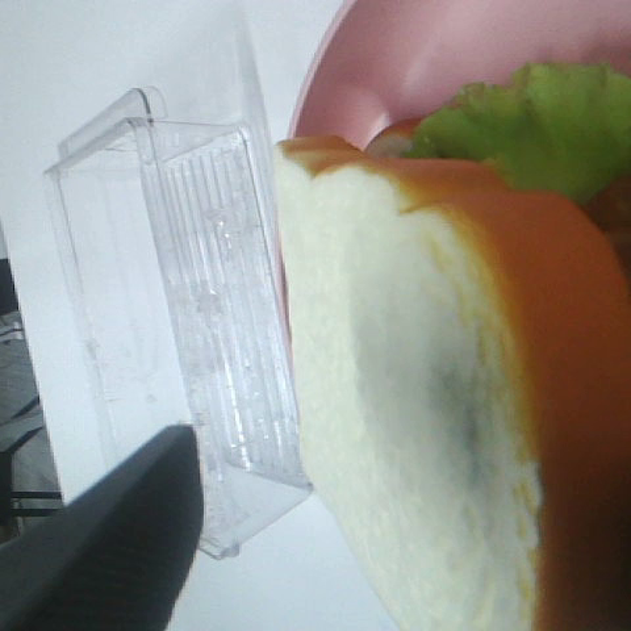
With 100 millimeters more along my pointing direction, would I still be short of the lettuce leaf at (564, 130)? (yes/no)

no

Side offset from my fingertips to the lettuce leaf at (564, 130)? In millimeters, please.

With respect to the gripper tips, the lateral displacement of the lettuce leaf at (564, 130) is 42 millimeters to the right.

